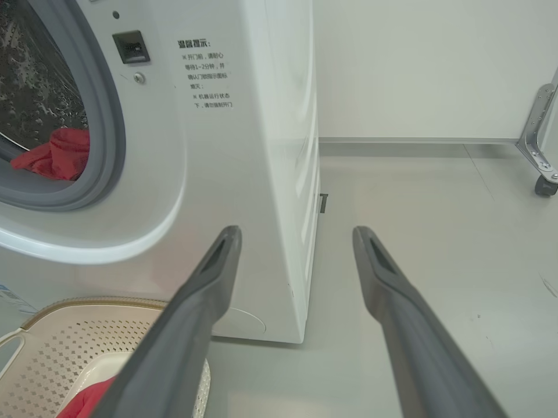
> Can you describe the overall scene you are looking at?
I see the front of a white washing machine with its round door opening on the left and red fabric inside. A perforated basket holding more red fabric sits below it on a pale floor. My two grey gripper fingers reach in from the bottom, and a wheeled metal leg is visible at the far right.
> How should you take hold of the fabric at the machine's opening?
Pinch a loose fold and pull gently.
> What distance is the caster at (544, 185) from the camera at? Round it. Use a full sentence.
The camera depth at the caster at (544, 185) is 27 inches.
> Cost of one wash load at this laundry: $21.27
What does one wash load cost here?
$21.27
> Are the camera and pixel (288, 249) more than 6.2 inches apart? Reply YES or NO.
YES.
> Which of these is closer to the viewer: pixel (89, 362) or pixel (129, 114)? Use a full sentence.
Of pixel (89, 362) and pixel (129, 114), the lower depth value goes to pixel (129, 114).
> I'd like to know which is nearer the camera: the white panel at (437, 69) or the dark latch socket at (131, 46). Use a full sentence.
Of the white panel at (437, 69) and the dark latch socket at (131, 46), the shallower in depth is the dark latch socket.
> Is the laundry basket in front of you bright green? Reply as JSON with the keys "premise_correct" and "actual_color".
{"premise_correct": false, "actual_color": "beige"}
